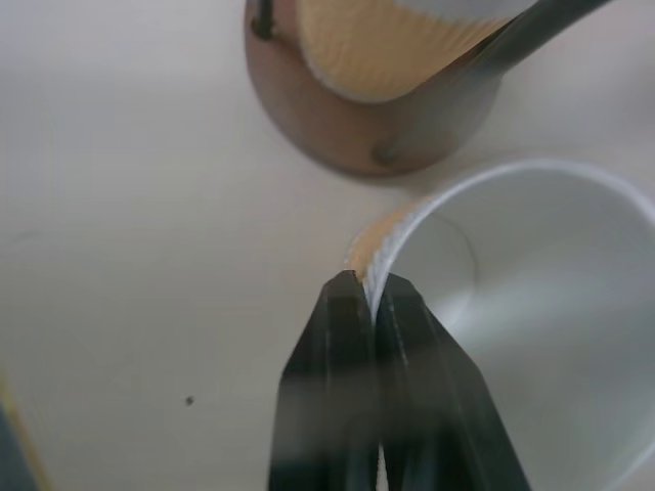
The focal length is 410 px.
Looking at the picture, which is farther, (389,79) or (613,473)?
(389,79)

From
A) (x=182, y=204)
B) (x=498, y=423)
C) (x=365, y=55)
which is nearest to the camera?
(x=498, y=423)

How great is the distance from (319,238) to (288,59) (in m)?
0.075

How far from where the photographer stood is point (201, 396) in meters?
0.157

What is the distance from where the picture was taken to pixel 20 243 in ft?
0.482

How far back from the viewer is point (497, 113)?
0.179 m

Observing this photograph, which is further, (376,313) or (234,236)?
(234,236)

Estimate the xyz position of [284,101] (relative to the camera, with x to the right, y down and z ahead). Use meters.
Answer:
(-0.016, -0.059, 0.165)

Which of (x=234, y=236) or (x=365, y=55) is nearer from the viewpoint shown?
(x=365, y=55)

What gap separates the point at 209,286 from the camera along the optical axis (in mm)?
157

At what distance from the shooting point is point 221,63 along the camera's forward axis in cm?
15.9

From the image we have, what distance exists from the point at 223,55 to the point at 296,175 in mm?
55

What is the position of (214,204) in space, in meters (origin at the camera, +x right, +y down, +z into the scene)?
(-0.042, -0.016, 0.158)

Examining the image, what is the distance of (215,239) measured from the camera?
15.8 centimetres

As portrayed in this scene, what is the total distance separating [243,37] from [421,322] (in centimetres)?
14.2

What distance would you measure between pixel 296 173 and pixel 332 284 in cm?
9.3

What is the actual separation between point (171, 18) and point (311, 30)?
5.7 cm

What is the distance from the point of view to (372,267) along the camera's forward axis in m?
0.081

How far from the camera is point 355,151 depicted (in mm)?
171

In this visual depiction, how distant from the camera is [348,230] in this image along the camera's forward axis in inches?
6.64

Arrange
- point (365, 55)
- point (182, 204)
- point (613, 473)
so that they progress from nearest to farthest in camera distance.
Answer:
1. point (613, 473)
2. point (365, 55)
3. point (182, 204)

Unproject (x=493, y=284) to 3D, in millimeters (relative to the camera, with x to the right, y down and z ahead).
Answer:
(61, 14, 144)
